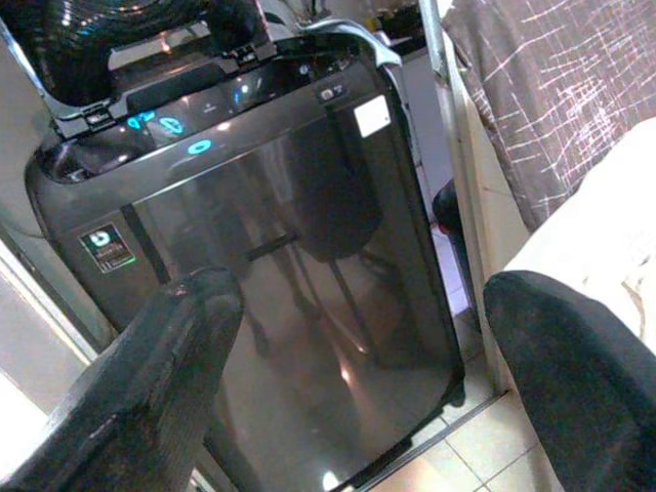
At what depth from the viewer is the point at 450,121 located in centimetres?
70.8

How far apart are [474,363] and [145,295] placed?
773 mm

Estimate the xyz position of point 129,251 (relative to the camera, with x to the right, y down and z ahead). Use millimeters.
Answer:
(-273, 3, 553)

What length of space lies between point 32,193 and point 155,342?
578 millimetres

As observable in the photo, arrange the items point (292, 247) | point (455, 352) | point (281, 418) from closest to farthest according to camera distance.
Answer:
point (292, 247) < point (281, 418) < point (455, 352)

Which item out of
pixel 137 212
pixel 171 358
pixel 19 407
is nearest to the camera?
pixel 171 358

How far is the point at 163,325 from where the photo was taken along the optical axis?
0.231ft

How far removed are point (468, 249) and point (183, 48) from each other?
763mm

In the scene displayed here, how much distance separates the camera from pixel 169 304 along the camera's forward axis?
76mm

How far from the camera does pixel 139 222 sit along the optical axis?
0.546 m

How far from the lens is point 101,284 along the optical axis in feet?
1.830

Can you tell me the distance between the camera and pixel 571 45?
1.393 ft

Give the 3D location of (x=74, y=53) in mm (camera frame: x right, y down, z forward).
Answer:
(-466, -351, 736)

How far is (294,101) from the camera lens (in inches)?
23.63

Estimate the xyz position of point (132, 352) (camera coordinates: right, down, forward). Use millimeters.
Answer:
(-32, 16, 65)

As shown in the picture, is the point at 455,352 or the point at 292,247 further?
the point at 455,352

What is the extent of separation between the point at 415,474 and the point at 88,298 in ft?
2.368

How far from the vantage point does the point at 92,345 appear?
1.800 feet

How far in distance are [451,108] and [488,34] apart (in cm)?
30.0

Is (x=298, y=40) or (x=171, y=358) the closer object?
(x=171, y=358)

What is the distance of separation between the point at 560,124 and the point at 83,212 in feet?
1.836

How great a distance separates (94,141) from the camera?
83.4 cm
